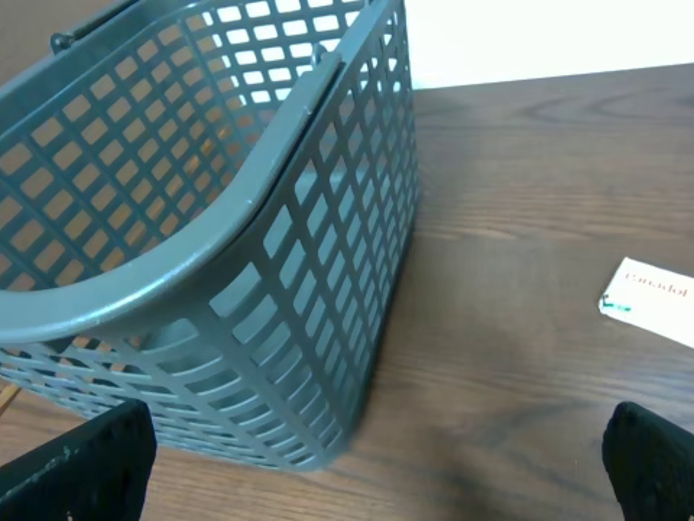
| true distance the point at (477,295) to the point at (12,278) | 38.4 centimeters. |
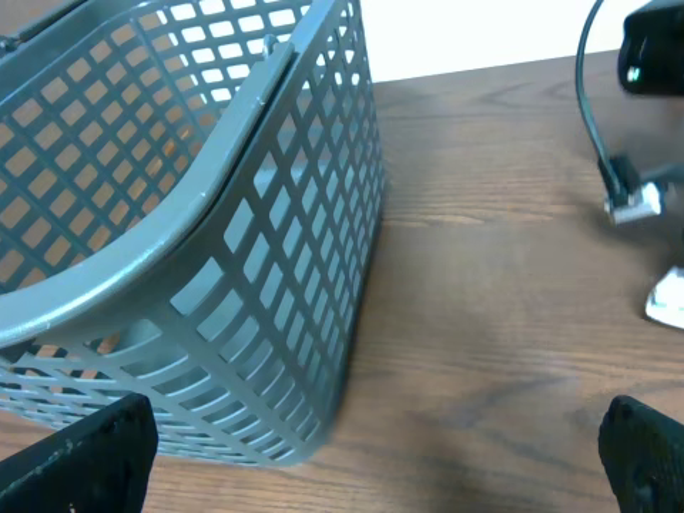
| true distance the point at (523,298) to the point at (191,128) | 42.0 centimeters. |
